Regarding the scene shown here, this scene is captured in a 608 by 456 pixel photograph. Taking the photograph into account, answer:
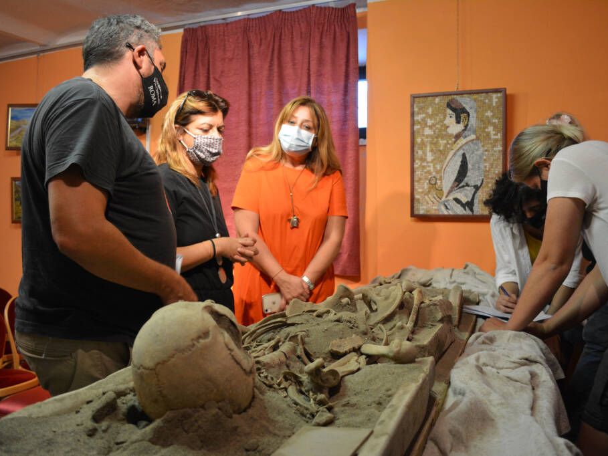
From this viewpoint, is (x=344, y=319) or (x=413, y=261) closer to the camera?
(x=344, y=319)

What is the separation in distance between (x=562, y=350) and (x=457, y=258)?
3.83 ft

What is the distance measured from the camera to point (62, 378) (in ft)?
4.54

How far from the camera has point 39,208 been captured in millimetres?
1376

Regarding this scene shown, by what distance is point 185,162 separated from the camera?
2316mm

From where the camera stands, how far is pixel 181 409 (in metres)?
0.89

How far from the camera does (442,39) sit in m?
3.63

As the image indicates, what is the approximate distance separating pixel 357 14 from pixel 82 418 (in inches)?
156

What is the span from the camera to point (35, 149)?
135 centimetres

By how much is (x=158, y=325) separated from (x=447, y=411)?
75 centimetres

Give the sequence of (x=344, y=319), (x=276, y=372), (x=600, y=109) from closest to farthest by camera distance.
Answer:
(x=276, y=372), (x=344, y=319), (x=600, y=109)

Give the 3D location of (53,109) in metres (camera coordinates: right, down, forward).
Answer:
(-0.68, -0.32, 1.32)

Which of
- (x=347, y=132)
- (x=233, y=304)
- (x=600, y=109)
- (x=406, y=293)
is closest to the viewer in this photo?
(x=406, y=293)

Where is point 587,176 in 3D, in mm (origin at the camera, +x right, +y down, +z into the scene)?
(900, -162, 1495)

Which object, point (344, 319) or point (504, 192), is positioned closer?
point (344, 319)

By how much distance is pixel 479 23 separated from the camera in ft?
11.6

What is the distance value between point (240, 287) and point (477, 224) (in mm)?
1885

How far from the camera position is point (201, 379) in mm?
896

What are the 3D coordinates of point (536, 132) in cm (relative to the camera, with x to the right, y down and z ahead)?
(93, -38, 190)

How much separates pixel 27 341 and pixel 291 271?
154 cm

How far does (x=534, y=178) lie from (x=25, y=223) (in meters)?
1.86

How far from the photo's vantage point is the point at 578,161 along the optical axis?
4.97 ft

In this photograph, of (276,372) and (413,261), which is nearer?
(276,372)
